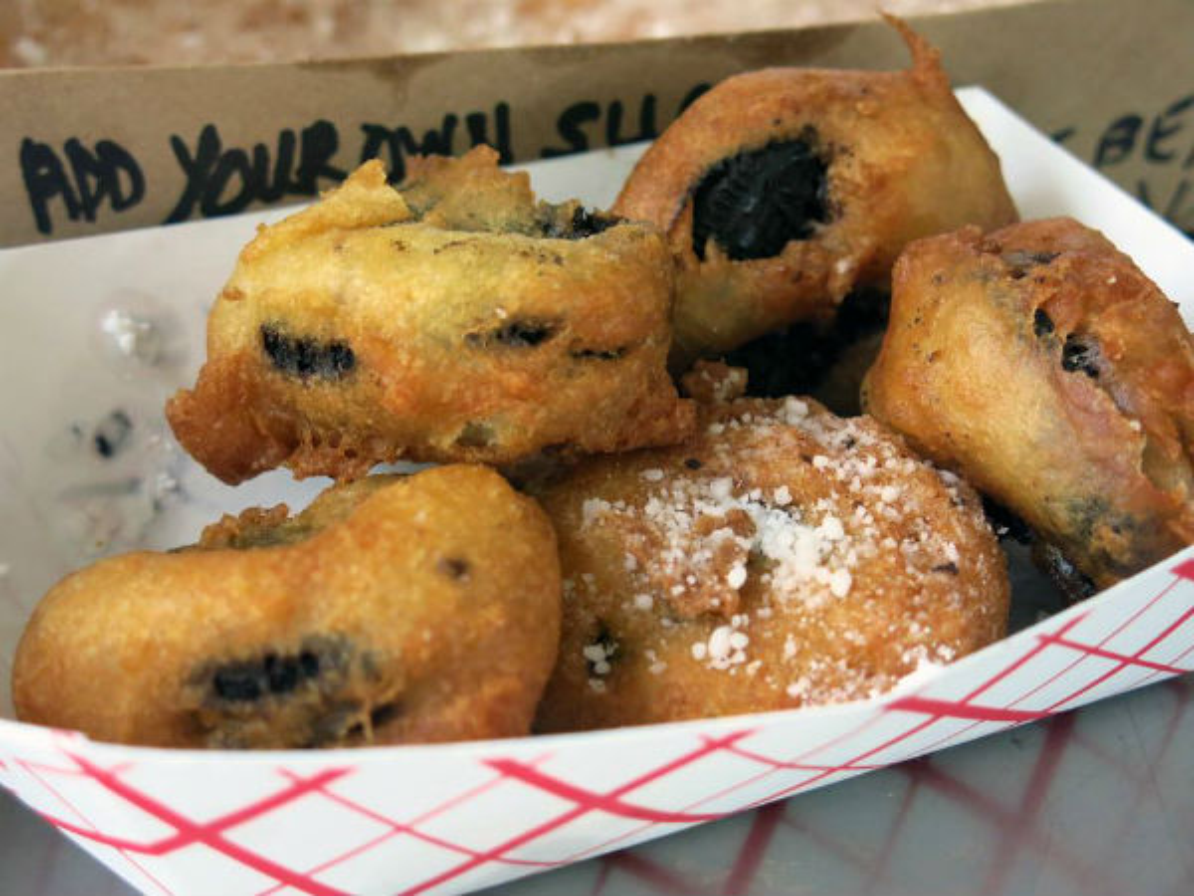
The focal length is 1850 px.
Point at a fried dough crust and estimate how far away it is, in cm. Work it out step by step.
Location: (311, 626)
Endpoints: (12, 677), (558, 586)
Size in pixels = sqrt((558 - 12)^2 + (677 - 586)^2) = 554 px
Real size ≈ 6.1 cm
Distance from the camera = focal length * real size / size in pixels = 1850 * 6.1 / 554 = 20.4 cm
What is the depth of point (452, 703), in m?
0.203
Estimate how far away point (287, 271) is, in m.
0.229
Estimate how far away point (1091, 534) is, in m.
0.232
